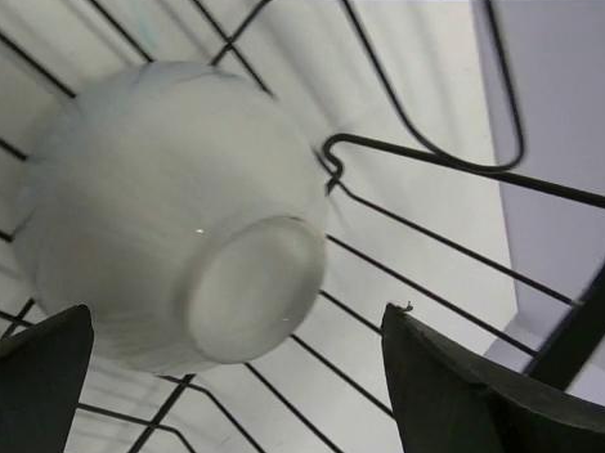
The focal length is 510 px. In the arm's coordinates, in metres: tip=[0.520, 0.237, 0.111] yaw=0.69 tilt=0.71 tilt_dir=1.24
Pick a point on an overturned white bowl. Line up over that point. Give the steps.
Overturned white bowl: pixel (167, 249)
Spot straight below the gripper: (220, 306)
Gap right in the picture ~ -0.012 m
Gap up in the picture ~ 0.020 m
Picture right, in the arm's axes = (cos(yaw), sin(yaw)) = (cos(0.69), sin(0.69)) = (0.771, 0.637)
Picture up, in the arm's axes = (-sin(yaw), cos(yaw)) = (-0.637, 0.771)
Move = gap right * picture right + gap up * picture up = -0.012 * (0.771, 0.637) + 0.020 * (-0.637, 0.771) = (-0.022, 0.008) m
Goal = tip + move = (0.520, 0.237) + (-0.022, 0.008) = (0.498, 0.245) m
Length of the move = sqrt((-0.022)**2 + 0.008**2) = 0.023 m
Lined up to begin with (within 0.02 m)? 0.023 >= 0.02, so no
